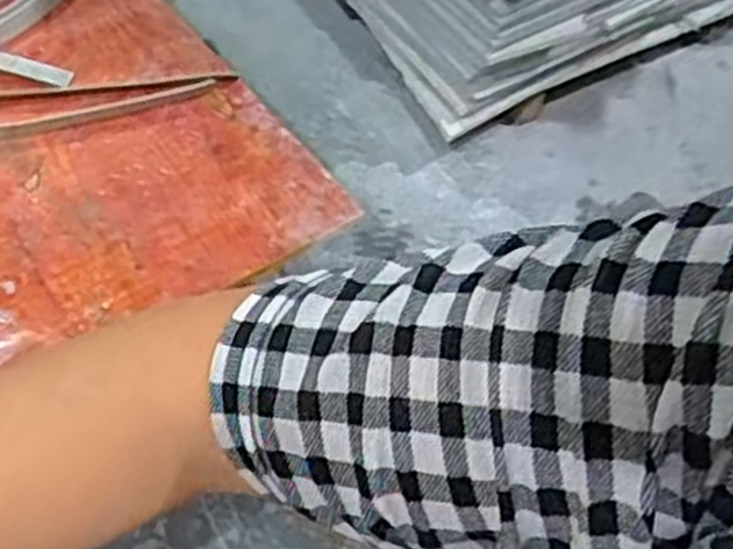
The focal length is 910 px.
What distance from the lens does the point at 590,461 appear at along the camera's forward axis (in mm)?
228

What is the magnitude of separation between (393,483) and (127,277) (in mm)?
835

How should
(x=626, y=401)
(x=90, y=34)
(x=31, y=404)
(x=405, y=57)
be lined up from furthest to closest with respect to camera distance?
(x=405, y=57)
(x=90, y=34)
(x=31, y=404)
(x=626, y=401)

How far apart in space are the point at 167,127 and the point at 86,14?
26.0cm

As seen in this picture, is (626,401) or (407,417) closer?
(626,401)

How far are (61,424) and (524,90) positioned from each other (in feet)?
4.376

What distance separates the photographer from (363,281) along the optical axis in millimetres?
278

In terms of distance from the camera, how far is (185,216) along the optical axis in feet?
3.616

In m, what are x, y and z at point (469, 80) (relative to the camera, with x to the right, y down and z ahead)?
(0.152, -0.296, 1.414)

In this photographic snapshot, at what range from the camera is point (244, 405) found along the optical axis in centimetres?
27.4

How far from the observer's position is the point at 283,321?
27.7cm

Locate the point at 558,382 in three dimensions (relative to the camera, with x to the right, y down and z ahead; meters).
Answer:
(0.043, 0.024, 0.227)

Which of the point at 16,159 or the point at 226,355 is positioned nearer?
the point at 226,355

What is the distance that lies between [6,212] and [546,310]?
0.989 m

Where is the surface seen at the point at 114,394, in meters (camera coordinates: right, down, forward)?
(-0.079, 0.038, 0.282)

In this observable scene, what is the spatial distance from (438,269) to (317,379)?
45mm

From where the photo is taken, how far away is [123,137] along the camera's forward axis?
116.7 centimetres

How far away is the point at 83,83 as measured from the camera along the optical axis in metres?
1.234

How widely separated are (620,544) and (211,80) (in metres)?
1.077

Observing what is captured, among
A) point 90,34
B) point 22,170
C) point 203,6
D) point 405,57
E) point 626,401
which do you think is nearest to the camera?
point 626,401

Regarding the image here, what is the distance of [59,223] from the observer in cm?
108.2

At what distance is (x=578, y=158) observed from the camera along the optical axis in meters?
1.609
